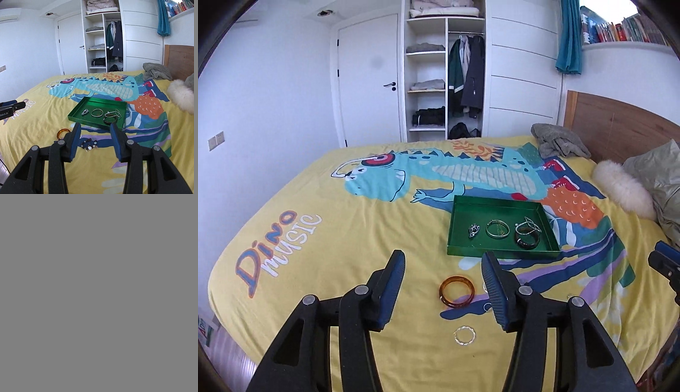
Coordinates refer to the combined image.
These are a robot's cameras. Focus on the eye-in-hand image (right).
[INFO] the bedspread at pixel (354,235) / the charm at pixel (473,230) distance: 0.34 m
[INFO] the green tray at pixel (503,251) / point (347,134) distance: 2.52 m
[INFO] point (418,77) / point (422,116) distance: 0.58 m
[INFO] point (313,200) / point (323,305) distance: 0.75 m
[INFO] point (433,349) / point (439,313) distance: 0.08 m
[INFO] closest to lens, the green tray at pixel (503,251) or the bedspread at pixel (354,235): the green tray
